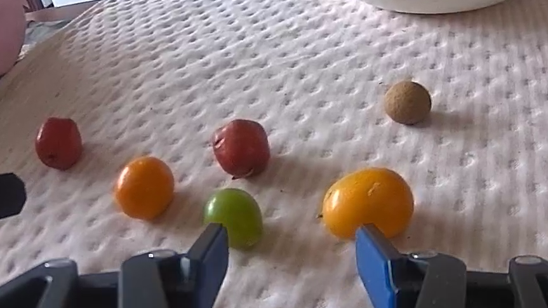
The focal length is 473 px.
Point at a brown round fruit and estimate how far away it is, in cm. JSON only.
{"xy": [406, 102], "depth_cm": 25.0}
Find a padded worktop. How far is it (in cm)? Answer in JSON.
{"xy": [475, 85], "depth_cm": 27.5}
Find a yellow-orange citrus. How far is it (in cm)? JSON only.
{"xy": [368, 202], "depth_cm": 18.6}
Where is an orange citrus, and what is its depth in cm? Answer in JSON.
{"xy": [145, 188], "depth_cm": 23.0}
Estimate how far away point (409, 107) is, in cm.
25.0
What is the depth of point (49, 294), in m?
0.072
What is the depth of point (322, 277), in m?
0.191
